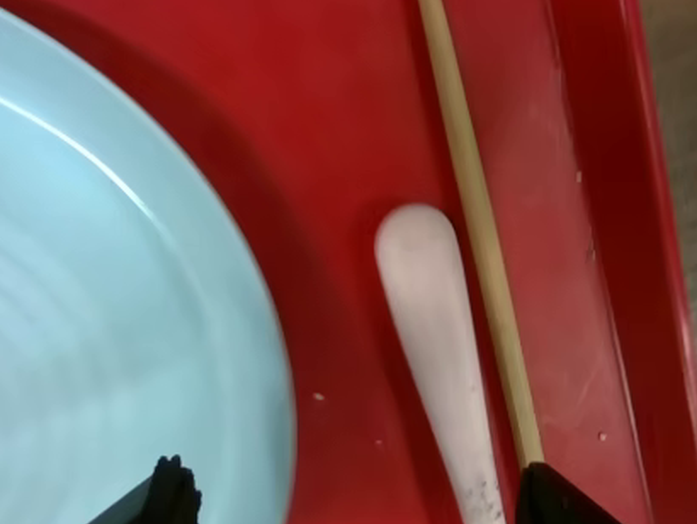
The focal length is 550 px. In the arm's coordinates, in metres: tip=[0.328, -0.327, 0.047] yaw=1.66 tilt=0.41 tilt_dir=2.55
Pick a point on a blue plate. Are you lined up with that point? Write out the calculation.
Blue plate: at (48, 349)
Going straight down, the gripper lands at: (301, 399)
Gap right in the image ≈ -0.059 m
Gap up in the image ≈ 0.017 m
Image right, in the arm's axes = (cos(yaw), sin(yaw)) = (cos(1.66), sin(1.66)) = (-0.089, 0.996)
Image up, in the arm's axes = (-sin(yaw), cos(yaw)) = (-0.996, -0.089)
Move = gap right × image right + gap up × image up = -0.059 × (-0.089, 0.996) + 0.017 × (-0.996, -0.089) = (-0.012, -0.060) m
New position = tip + move = (0.328, -0.327) + (-0.012, -0.060) = (0.316, -0.387) m
Distance to move = √((-0.012)² + (-0.060)²) = 0.061 m
Lined up (within 0.02 m)? 0.061 ≥ 0.02, so no
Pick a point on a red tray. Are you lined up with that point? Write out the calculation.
Red tray: at (279, 77)
Going straight down, the gripper lands at: (301, 399)
Gap right in the image ≈ -0.006 m
Gap up in the image ≈ 0.080 m
Image right, in the arm's axes = (cos(yaw), sin(yaw)) = (cos(1.66), sin(1.66)) = (-0.089, 0.996)
Image up, in the arm's axes = (-sin(yaw), cos(yaw)) = (-0.996, -0.089)
Move = gap right × image right + gap up × image up = -0.006 × (-0.089, 0.996) + 0.080 × (-0.996, -0.089) = (-0.079, -0.013) m
New position = tip + move = (0.328, -0.327) + (-0.079, -0.013) = (0.249, -0.340) m
Distance to move = √((-0.079)² + (-0.013)²) = 0.080 m
Lined up (within 0.02 m)? 0.080 ≥ 0.02, so no
